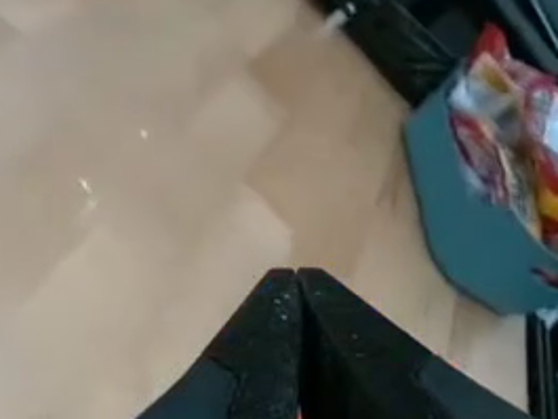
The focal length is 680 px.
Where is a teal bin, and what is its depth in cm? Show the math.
Position in the image: (495, 262)
Opposite edges: (407, 128), (552, 306)
Size in pixels = sqrt((552 - 407)**2 + (306 - 128)**2) = 230 px
Actual size ~ 18.7 cm
Distance = focal length * actual size / size in pixels = 680 * 18.7 / 230 = 55.3 cm
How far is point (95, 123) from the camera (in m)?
0.347
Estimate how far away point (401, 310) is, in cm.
45.4
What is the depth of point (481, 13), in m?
1.006
